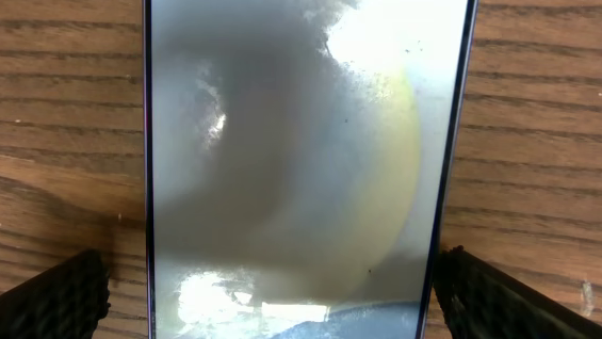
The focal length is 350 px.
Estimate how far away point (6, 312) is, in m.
0.063
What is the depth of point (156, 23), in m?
0.087
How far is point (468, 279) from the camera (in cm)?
8.1
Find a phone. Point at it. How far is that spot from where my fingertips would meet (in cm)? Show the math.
Where the fingertips would meet: pixel (260, 270), depth: about 9.5 cm
Phone: pixel (307, 46), depth: about 8.6 cm
Forward = object depth - fingertip depth = 8.6 - 9.5 = -0.9 cm
Right of the fingertips: about 1.2 cm
Down from the fingertips: about -5.9 cm
Total distance = sqrt(forward^2 + right^2 + down^2) = sqrt((-0.9)^2 + 1.2^2 + (-5.9)^2) = 6.1 cm
